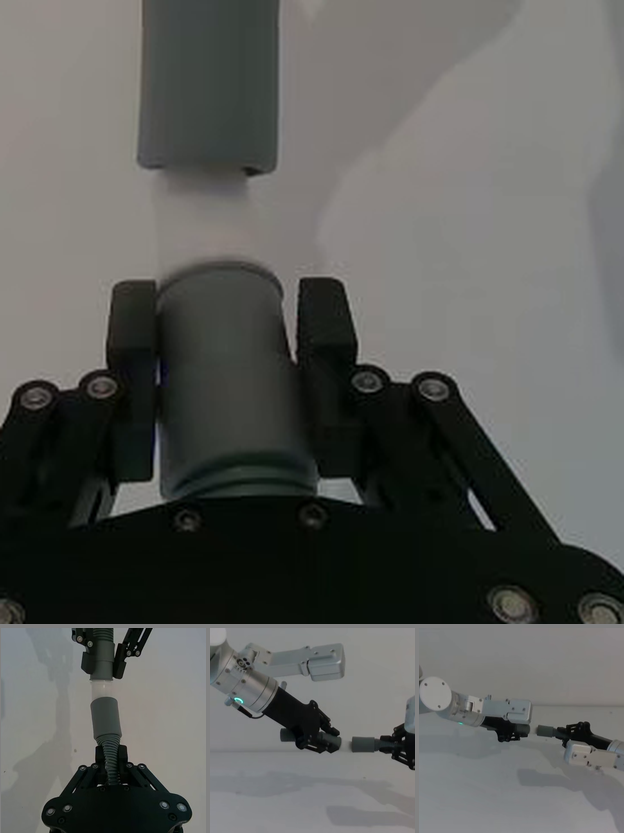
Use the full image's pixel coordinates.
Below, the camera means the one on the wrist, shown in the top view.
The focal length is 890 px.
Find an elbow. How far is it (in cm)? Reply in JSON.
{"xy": [224, 388], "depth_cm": 15.4}
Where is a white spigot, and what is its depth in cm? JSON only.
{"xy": [210, 219], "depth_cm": 16.9}
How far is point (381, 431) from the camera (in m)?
0.14
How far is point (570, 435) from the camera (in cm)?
21.4
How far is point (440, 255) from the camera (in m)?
0.24
